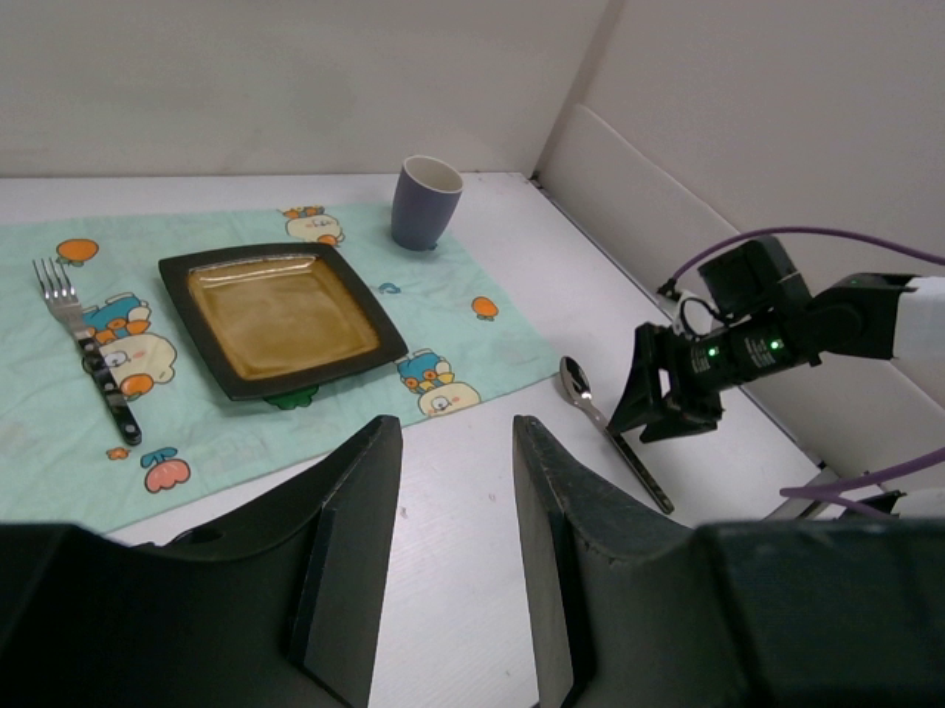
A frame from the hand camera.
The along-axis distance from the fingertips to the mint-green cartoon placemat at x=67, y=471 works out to 12.3 centimetres.
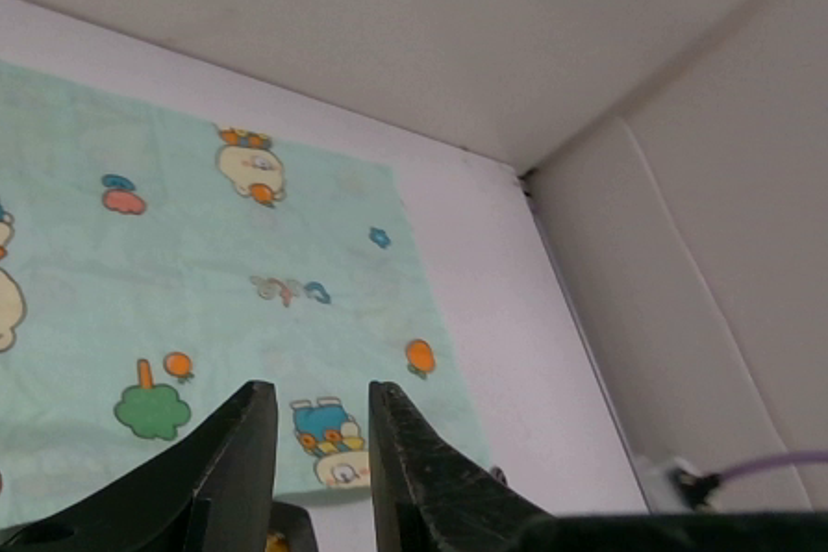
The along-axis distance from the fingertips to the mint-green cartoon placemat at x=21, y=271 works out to 24.0 centimetres.
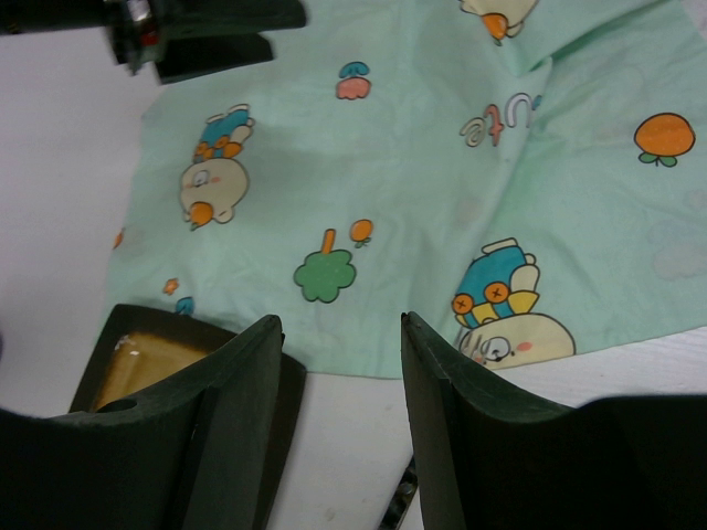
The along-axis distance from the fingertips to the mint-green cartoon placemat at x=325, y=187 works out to 20.6 centimetres.
